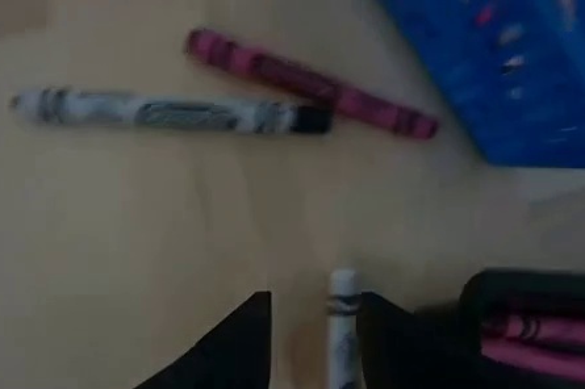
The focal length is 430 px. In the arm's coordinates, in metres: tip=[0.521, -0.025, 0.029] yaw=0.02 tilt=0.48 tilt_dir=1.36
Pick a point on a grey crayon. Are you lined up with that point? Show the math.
Grey crayon: at (343, 355)
Going straight down, the gripper lands at: (301, 309)
Gap right in the image ≈ 0.013 m
Gap up in the image ≈ -0.014 m
Image right, in the arm's axes = (cos(yaw), sin(yaw)) = (cos(0.02), sin(0.02)) = (1.000, 0.020)
Image up, in the arm's axes = (-sin(yaw), cos(yaw)) = (-0.020, 1.000)
Move = gap right * image right + gap up * image up = 0.013 * (1.000, 0.020) + (-0.014) * (-0.020, 1.000) = (0.013, -0.014) m
New position = tip + move = (0.521, -0.025) + (0.013, -0.014) = (0.534, -0.039) m
Distance to move = sqrt(0.013^2 + (-0.014)^2) = 0.019 m
Lined up (within 0.02 m)? 0.019 < 0.02, so yes
